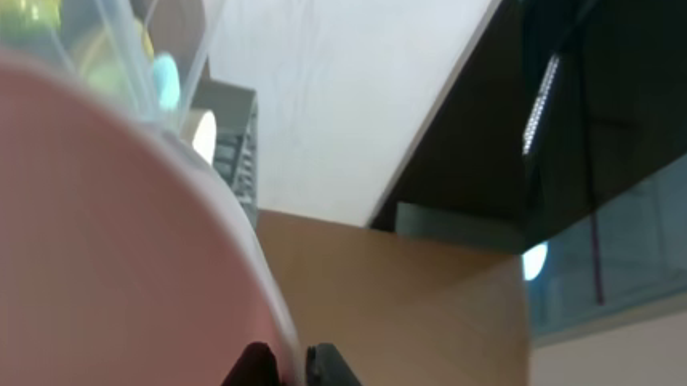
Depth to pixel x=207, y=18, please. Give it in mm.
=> 685 millimeters.
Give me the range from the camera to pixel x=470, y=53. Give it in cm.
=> 72.1 centimeters.
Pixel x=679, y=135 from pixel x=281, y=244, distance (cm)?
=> 124.0 centimeters.
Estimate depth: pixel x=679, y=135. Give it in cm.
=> 164.8 centimeters.
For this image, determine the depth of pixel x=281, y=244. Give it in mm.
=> 1285 millimeters.
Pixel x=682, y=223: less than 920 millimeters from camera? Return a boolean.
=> False
